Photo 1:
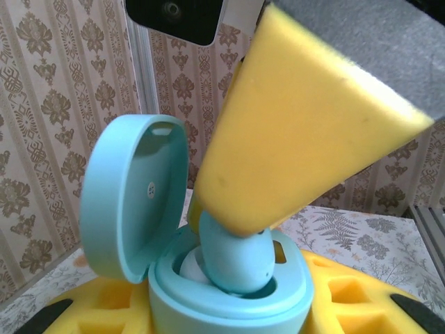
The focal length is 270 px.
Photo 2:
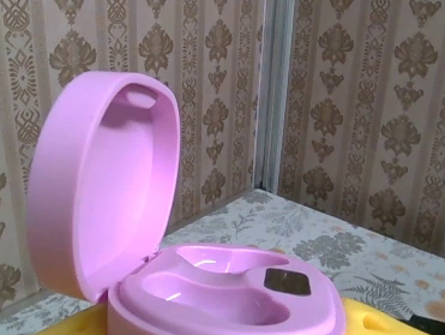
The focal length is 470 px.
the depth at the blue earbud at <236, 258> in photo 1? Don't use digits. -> two inches
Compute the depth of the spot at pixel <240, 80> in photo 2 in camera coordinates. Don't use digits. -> thirty-four inches
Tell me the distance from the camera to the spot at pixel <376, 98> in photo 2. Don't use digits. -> thirty-two inches
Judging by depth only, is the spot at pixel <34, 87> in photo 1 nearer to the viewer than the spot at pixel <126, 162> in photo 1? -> no
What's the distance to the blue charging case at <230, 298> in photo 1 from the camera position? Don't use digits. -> two inches
